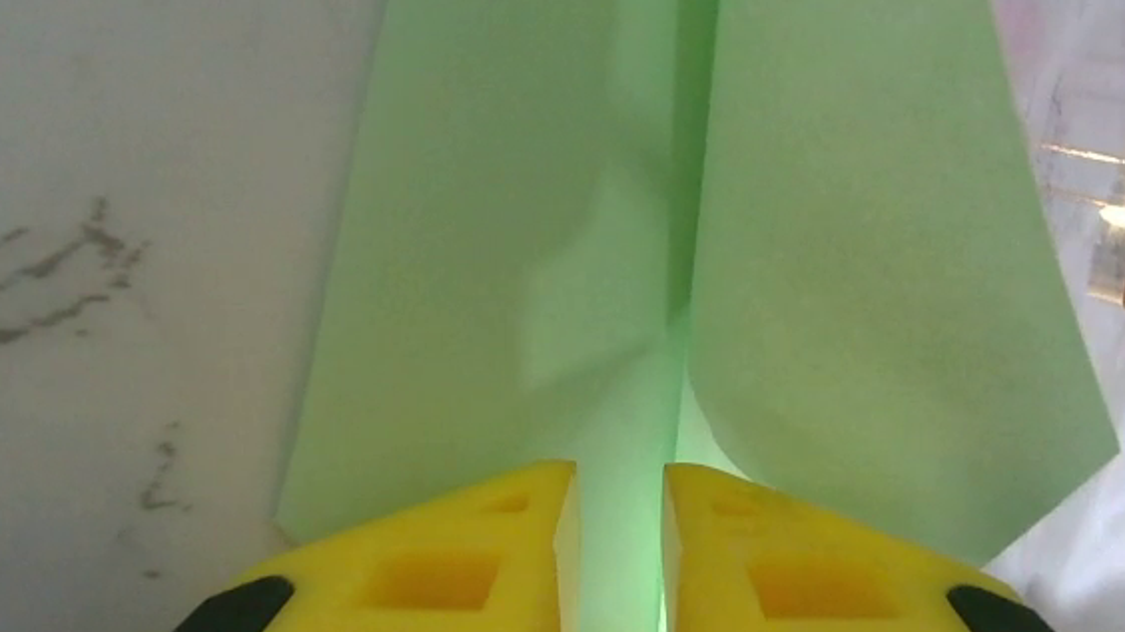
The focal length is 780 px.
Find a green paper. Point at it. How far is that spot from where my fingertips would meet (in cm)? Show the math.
Where the fingertips would meet: pixel (621, 503), depth ≈ 9.5 cm
Green paper: pixel (892, 373), depth ≈ 9.4 cm
Forward = object depth − fingertip depth = 9.4 − 9.5 = -0.1 cm
Right of the fingertips ≈ 3.3 cm
Down from the fingertips ≈ -1.6 cm
Distance = √(forward² + right² + down²) = √((-0.1)² + 3.3² + (-1.6)²) = 3.7 cm
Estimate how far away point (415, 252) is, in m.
0.076
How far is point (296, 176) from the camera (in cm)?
6.5
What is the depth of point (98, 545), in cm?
6.2
